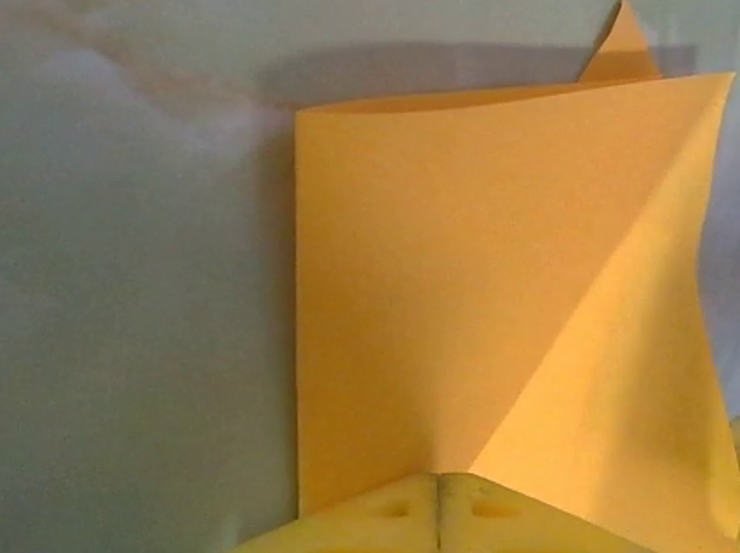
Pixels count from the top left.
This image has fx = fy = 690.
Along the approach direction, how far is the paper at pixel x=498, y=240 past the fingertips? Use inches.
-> 0.5 inches.
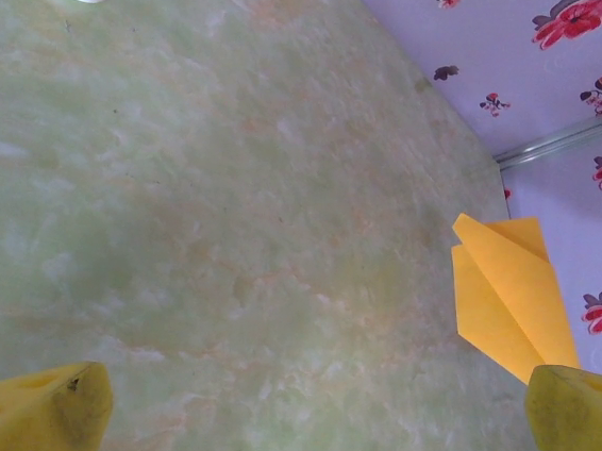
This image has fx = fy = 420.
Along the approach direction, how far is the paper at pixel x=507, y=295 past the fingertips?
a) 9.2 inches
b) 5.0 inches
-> a
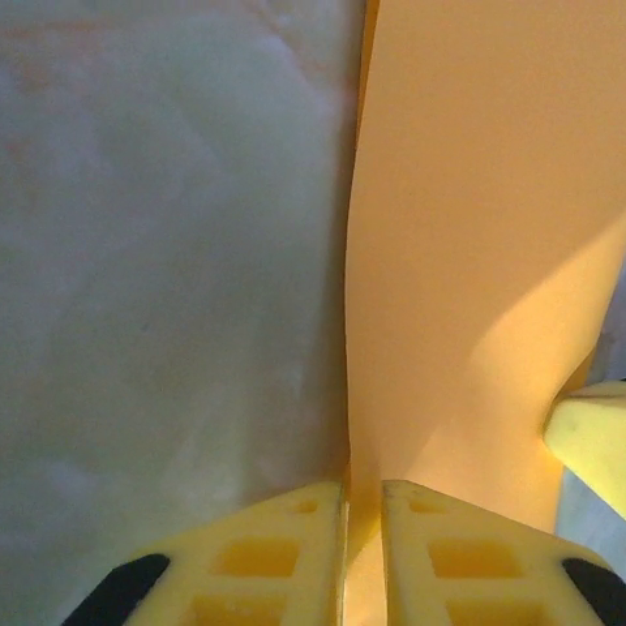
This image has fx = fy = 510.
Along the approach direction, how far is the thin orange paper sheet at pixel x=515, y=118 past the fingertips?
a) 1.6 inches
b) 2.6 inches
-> a
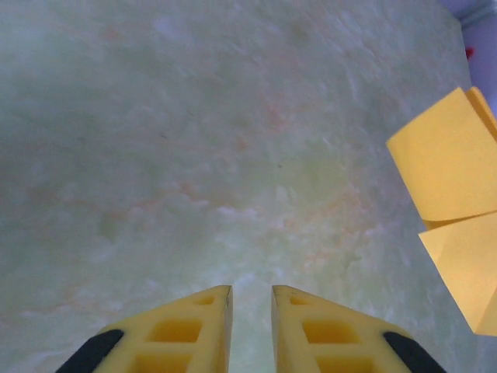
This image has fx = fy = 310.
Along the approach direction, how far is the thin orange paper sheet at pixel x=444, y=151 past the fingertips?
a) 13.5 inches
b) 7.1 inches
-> b
